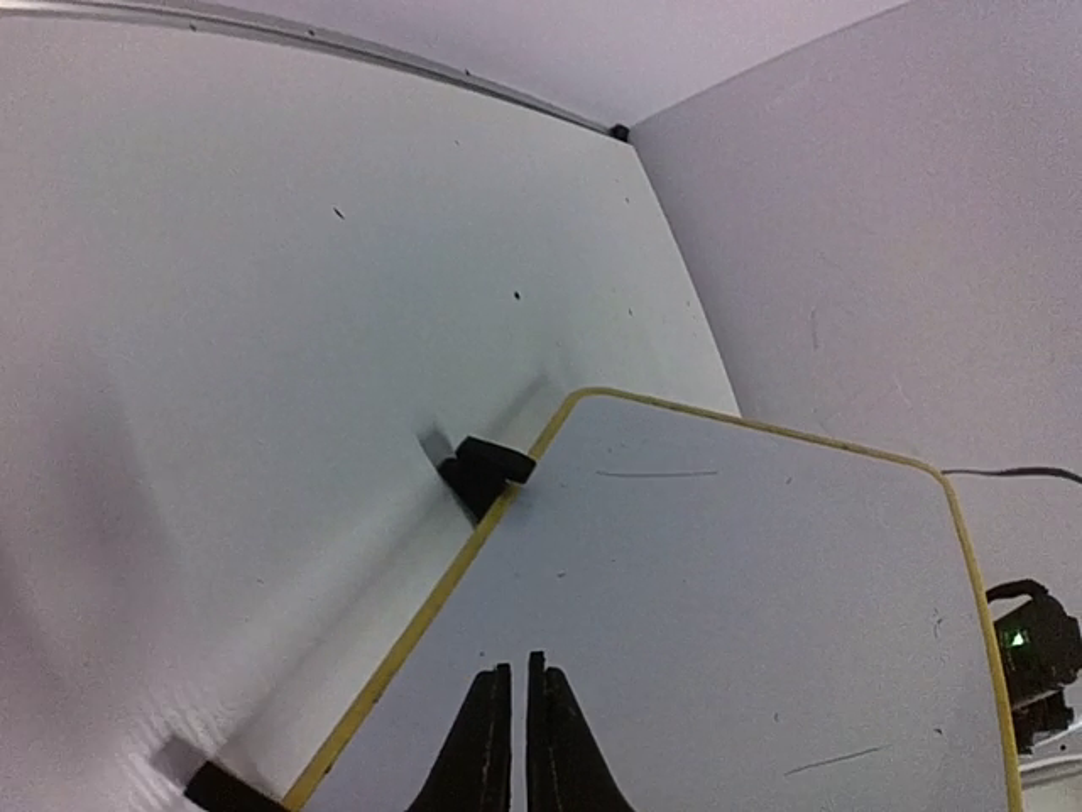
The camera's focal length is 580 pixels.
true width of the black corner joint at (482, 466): 3.1 cm
